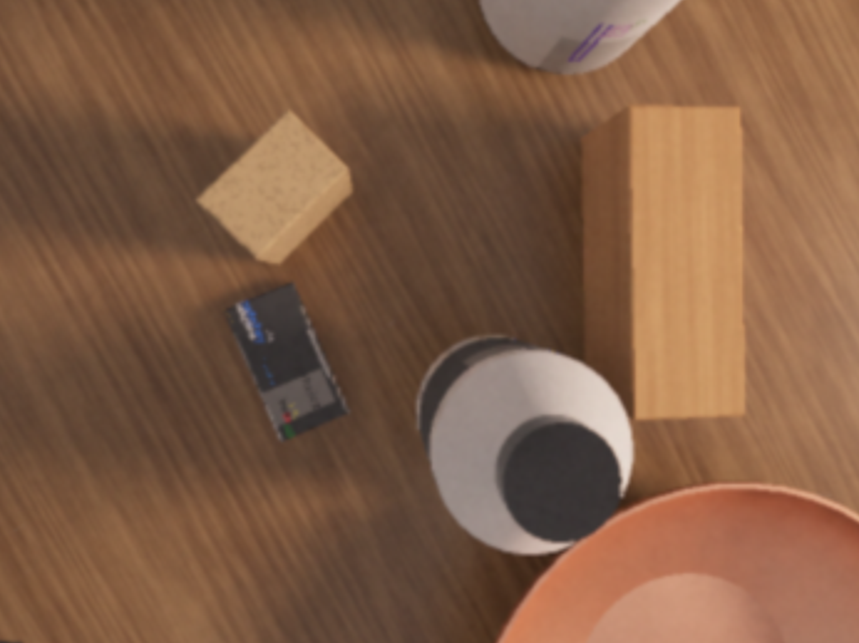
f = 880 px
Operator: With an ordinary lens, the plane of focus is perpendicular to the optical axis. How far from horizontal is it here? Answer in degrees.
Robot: 5
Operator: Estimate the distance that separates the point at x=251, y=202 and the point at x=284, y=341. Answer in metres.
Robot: 0.073
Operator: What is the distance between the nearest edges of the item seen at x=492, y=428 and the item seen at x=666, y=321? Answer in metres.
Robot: 0.008
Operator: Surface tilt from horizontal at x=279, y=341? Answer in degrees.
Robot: 0
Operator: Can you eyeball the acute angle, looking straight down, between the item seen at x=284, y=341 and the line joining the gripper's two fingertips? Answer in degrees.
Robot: 67
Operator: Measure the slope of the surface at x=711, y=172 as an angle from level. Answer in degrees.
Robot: 0
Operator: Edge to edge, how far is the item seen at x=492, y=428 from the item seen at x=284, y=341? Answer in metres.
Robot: 0.025
